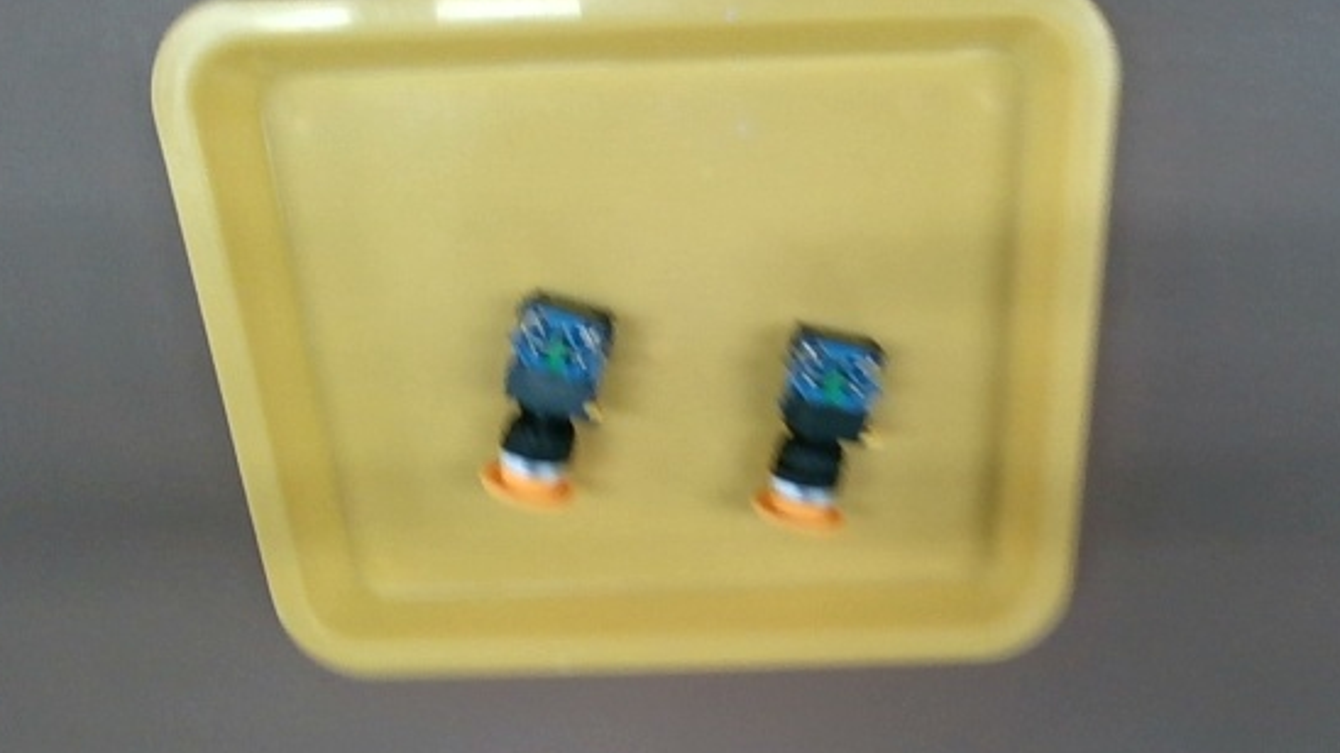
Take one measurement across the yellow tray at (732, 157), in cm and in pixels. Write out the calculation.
Real span ≈ 33.5 cm
Edges: (210, 342), (1097, 309)
Span in the image = sqrt((1097 - 210)^2 + (342 - 309)^2) = 888 px
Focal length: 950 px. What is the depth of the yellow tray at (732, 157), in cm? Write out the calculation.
Depth = focal length * real span / span in the image = 950 * 33.5 / 888 = 35.8 cm
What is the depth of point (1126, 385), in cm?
38.9
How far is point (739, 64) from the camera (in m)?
0.346
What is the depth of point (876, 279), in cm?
37.5
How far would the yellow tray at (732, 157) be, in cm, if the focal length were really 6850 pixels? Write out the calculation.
Depth = focal length * real span / span in the image = 6850 * 33.5 / 888 = 258.4 cm
